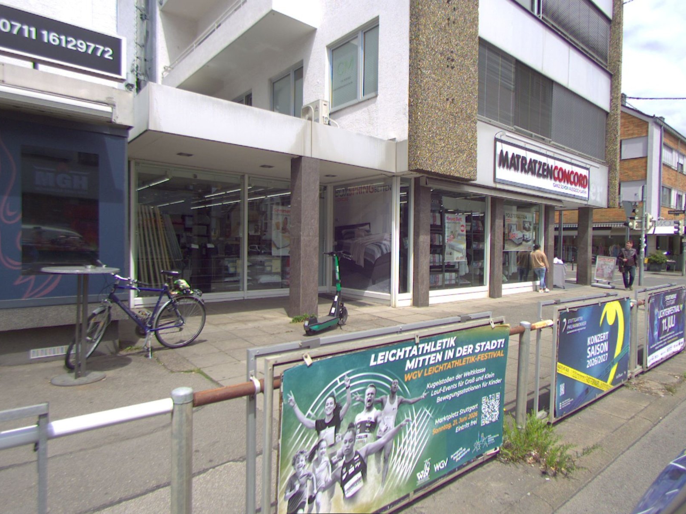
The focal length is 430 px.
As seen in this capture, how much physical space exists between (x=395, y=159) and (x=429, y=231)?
10.0 ft

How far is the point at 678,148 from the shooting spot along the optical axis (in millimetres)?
31193

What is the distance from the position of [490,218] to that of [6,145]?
35.0ft

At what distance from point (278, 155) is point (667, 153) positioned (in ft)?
107

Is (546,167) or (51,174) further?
(546,167)

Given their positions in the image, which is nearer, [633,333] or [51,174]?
[51,174]

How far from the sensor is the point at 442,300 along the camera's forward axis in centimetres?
1054

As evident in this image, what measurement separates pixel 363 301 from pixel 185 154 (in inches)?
190

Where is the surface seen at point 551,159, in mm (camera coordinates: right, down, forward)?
(6318, -2853, 12866)

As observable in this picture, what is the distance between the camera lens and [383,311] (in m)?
8.71

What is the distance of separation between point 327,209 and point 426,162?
10.9 feet

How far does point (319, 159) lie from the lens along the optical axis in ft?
25.6

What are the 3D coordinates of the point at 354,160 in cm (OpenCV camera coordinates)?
(23, -181, 829)

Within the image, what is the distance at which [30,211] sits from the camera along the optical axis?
474 cm

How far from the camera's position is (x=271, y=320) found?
7510mm

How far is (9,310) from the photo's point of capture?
458 cm

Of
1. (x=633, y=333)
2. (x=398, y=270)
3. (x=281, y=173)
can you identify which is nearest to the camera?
(x=633, y=333)

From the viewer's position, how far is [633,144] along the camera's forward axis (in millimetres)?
28414

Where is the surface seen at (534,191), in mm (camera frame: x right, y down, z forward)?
(5599, -1845, 12434)

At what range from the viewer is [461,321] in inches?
316

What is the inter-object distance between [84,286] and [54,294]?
1.57 feet

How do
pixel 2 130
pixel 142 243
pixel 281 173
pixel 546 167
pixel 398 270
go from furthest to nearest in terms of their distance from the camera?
pixel 546 167 > pixel 398 270 > pixel 281 173 > pixel 142 243 > pixel 2 130

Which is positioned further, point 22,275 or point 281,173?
point 281,173
